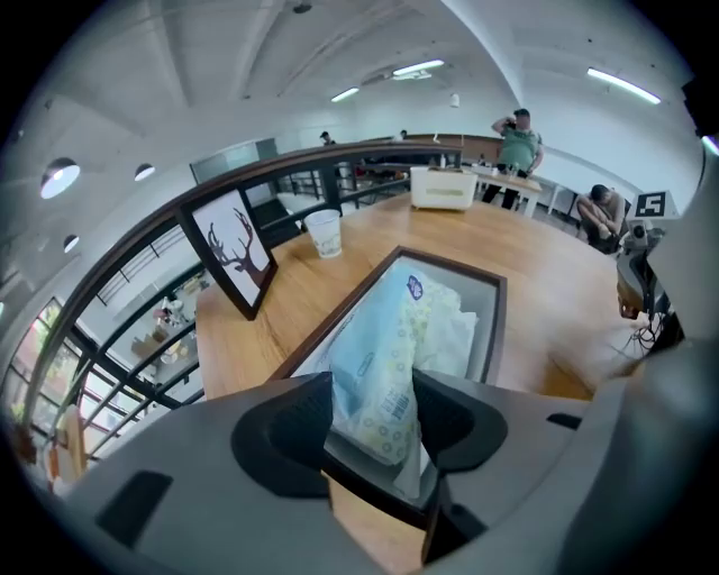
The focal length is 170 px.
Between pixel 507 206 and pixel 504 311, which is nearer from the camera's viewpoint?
pixel 504 311

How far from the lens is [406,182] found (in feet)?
3.182

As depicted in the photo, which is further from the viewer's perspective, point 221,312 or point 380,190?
point 380,190

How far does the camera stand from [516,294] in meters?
0.257

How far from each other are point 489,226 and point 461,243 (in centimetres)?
18.2

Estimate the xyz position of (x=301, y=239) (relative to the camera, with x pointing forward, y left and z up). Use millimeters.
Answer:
(477, 188, 139)

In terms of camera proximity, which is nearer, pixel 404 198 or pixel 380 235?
pixel 380 235

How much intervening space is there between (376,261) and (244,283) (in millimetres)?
263

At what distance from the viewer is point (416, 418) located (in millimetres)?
78

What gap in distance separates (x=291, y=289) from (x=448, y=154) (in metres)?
1.523

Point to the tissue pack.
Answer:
(385, 337)

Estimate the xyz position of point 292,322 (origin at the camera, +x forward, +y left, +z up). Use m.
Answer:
(0.264, 0.119, -0.060)

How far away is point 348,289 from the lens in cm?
30.8

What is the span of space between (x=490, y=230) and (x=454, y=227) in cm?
11.7

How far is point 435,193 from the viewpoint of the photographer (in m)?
0.501

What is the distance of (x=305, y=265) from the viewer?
37.8 cm

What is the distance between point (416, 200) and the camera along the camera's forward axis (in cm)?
53.0

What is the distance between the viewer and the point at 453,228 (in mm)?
445
